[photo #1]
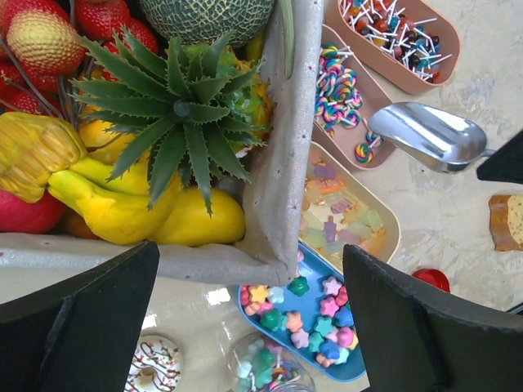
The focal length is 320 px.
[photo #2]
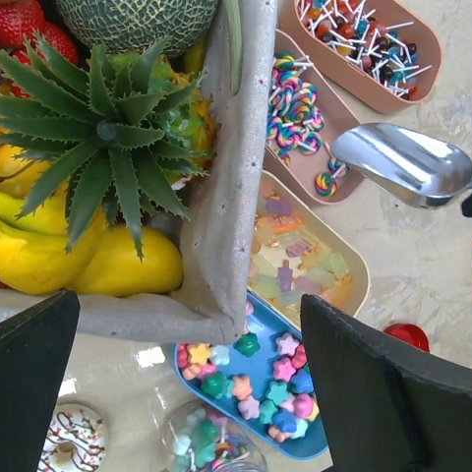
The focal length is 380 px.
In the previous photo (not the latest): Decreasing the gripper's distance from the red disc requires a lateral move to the right.
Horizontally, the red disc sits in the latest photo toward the right.
